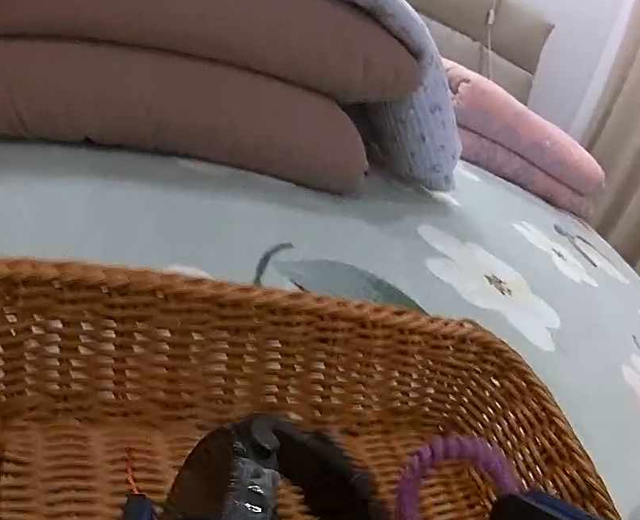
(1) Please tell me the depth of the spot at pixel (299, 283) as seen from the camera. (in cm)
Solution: 34.5cm.
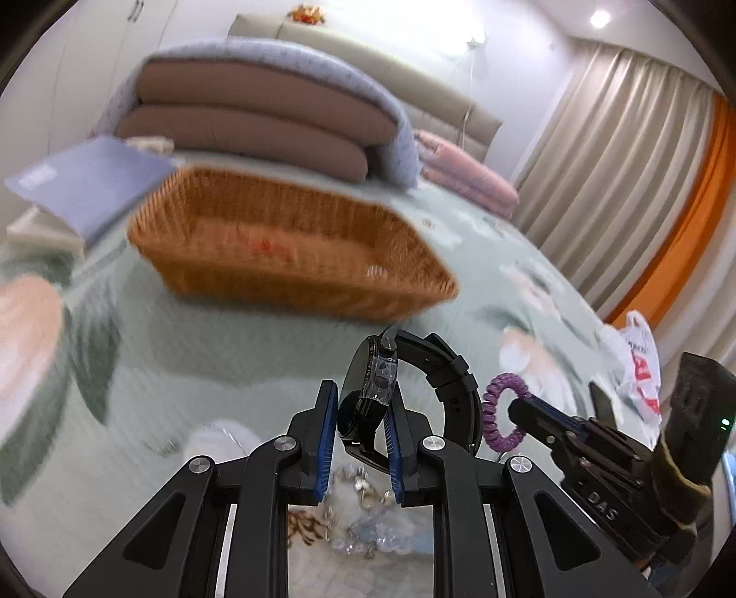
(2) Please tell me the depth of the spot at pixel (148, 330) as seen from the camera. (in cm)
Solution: 16.3cm.
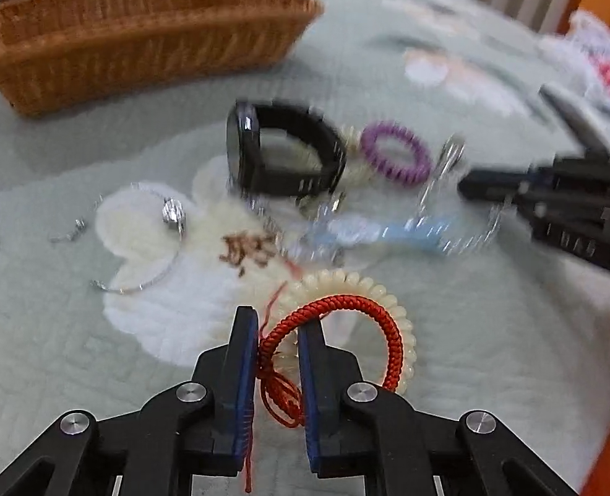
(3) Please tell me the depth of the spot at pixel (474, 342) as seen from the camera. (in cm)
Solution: 16.9cm.
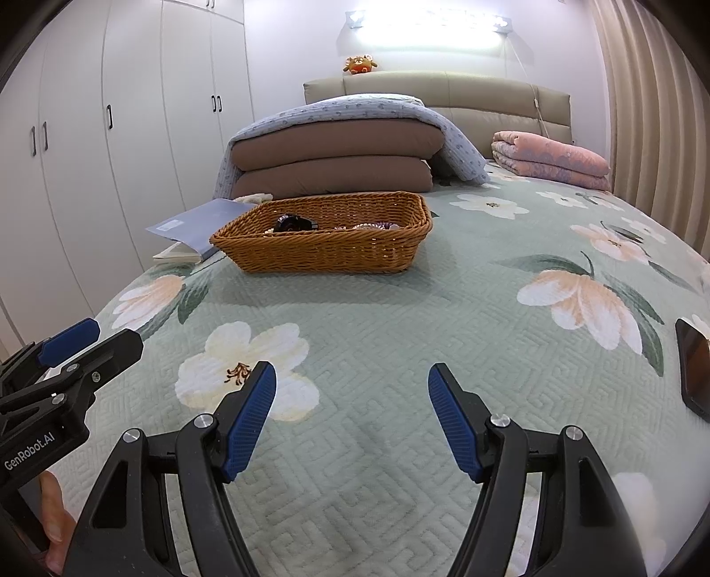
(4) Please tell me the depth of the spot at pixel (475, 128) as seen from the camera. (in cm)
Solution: 133.5cm.
